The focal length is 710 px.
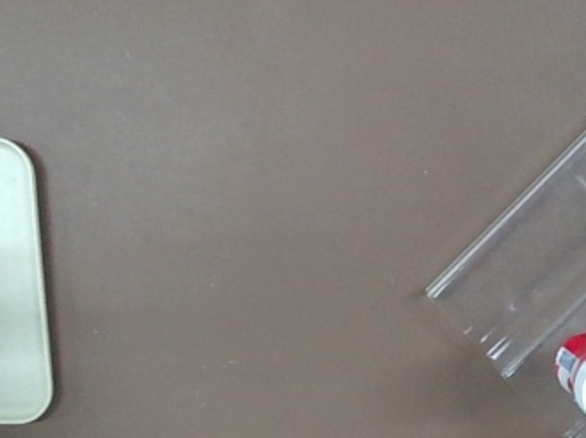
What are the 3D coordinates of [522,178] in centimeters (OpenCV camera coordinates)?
(19.5, -3.5, 59.0)

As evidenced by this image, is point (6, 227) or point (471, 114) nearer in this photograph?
point (471, 114)

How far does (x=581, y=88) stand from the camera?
581mm

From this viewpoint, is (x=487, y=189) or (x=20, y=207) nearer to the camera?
(x=487, y=189)

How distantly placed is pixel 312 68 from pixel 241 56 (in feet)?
0.199

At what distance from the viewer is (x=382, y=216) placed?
61.1cm

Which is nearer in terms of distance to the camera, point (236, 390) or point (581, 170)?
point (581, 170)

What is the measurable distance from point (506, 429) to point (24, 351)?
0.440 meters

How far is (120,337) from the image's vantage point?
2.129 feet

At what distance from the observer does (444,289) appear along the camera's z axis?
0.601m

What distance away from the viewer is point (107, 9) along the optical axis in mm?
637

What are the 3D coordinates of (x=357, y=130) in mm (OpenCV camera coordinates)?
(55, -75, 611)

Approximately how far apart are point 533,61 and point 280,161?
0.228 metres

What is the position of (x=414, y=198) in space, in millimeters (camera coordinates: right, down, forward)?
(104, -18, 607)

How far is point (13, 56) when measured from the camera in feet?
2.141

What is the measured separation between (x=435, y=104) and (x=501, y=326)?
200 millimetres

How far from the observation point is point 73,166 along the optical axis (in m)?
0.649

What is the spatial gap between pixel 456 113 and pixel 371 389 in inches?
9.91

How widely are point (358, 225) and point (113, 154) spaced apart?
0.221 meters

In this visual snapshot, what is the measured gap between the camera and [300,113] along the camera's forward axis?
0.617 metres

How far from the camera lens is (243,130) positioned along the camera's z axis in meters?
0.625
